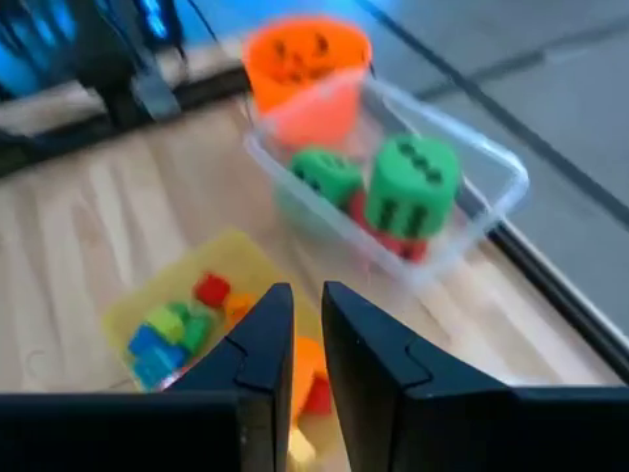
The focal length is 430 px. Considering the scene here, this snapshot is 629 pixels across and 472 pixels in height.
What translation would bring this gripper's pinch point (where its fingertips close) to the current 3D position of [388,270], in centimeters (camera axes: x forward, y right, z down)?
(28.3, 6.5, 1.3)

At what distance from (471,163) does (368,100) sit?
154 mm

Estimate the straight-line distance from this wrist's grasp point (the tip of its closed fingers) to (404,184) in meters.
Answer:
0.321

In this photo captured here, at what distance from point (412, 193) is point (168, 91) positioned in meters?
0.496

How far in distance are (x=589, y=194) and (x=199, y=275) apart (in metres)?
1.930

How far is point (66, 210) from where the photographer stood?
23.30 inches

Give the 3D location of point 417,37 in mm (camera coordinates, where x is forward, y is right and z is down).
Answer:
(2597, 604, -1178)

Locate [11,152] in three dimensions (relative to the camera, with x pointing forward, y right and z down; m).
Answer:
(0.634, -0.481, -0.132)

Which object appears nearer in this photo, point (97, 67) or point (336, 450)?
point (336, 450)

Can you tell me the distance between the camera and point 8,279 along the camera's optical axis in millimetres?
523

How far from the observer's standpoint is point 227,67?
0.756 m

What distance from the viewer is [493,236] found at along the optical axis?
22.76 inches

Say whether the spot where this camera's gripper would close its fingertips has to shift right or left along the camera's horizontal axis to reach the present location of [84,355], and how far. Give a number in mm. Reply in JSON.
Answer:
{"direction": "left", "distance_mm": 265}

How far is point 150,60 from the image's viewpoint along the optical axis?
75.0 centimetres

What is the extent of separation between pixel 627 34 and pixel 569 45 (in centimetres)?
34.4

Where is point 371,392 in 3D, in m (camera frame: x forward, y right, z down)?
(0.073, 0.009, 0.026)

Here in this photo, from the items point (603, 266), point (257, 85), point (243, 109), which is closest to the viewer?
point (257, 85)

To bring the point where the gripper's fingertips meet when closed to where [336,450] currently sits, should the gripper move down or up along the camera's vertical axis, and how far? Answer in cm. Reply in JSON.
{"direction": "down", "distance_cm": 19.3}

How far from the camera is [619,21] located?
2669mm

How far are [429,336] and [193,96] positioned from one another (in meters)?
0.531

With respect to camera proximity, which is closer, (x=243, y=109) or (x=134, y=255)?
(x=134, y=255)

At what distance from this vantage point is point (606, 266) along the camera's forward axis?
1728mm

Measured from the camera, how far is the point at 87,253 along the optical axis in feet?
1.803

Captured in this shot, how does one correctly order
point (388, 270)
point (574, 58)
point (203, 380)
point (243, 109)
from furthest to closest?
point (574, 58) > point (243, 109) > point (388, 270) > point (203, 380)

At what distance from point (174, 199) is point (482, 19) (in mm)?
2740

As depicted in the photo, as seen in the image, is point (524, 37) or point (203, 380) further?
point (524, 37)

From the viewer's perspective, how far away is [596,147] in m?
2.071
